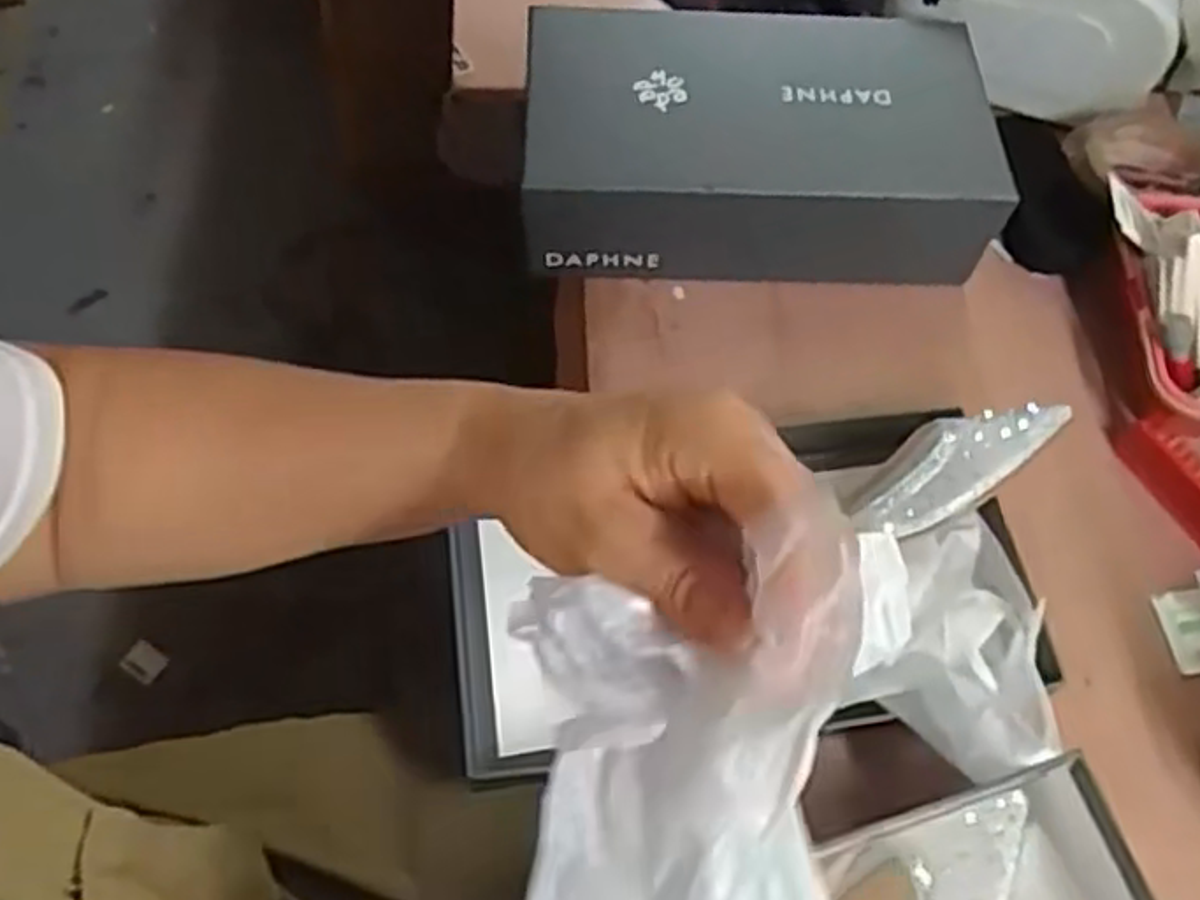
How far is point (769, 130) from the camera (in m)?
0.663
